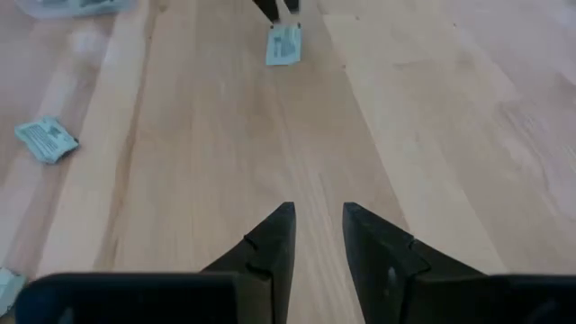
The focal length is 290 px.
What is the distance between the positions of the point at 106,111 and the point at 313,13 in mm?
235

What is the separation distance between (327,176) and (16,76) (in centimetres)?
32.0

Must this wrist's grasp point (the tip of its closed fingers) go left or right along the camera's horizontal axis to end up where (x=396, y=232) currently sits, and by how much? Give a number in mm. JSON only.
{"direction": "right", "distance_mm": 19}

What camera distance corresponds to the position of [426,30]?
11.88 inches

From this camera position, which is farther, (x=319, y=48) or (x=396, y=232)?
(x=319, y=48)

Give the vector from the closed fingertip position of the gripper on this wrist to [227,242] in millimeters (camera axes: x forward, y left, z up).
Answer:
(80, 51, -32)

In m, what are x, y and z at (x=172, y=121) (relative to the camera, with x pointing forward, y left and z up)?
(0.246, 0.099, 0.036)

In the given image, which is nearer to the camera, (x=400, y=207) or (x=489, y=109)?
(x=400, y=207)

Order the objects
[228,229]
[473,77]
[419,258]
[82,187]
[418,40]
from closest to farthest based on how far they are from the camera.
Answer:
[419,258] → [228,229] → [82,187] → [473,77] → [418,40]

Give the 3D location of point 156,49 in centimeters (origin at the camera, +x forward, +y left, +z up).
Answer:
(30.3, 13.9, 12.0)

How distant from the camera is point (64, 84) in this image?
0.908 feet

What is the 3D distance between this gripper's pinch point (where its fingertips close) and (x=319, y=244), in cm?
8.3

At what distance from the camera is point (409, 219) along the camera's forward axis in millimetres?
193

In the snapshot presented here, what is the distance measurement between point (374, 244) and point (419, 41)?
28.2 cm

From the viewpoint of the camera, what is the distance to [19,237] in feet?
0.641

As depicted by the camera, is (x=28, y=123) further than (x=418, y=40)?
No

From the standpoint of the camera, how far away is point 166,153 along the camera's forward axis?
229 millimetres

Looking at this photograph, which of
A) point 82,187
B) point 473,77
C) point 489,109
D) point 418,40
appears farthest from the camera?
point 418,40

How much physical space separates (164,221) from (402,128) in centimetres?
19.2

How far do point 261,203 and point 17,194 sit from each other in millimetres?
180

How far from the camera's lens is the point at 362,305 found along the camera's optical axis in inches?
3.42

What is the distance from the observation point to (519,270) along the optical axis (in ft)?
0.564

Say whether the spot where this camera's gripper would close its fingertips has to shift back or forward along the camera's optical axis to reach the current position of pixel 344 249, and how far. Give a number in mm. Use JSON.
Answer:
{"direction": "forward", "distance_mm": 74}

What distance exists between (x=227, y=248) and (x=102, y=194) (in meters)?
0.104

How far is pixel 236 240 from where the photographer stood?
18.9 centimetres

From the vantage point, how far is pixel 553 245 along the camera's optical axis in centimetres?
17.9

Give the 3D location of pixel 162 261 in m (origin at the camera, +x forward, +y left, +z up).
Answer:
(0.184, 0.080, -0.062)
